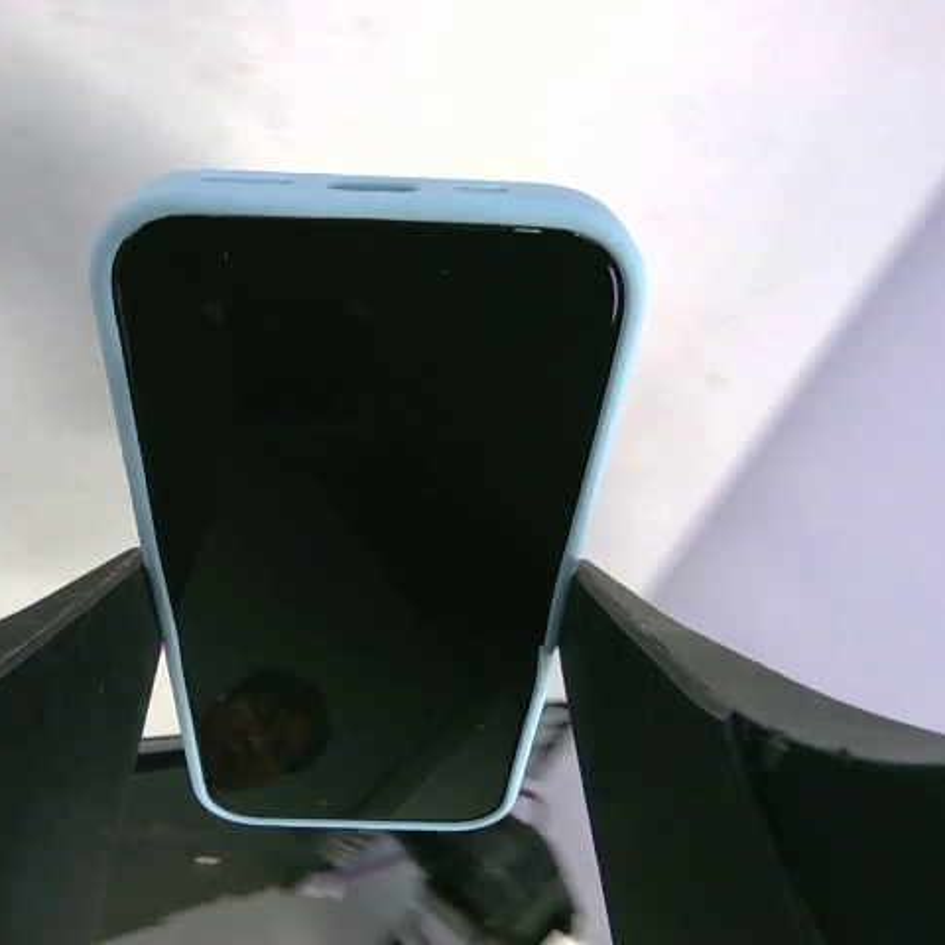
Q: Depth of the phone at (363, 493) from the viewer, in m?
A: 0.123 meters
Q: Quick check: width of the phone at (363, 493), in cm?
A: 7.4 centimeters
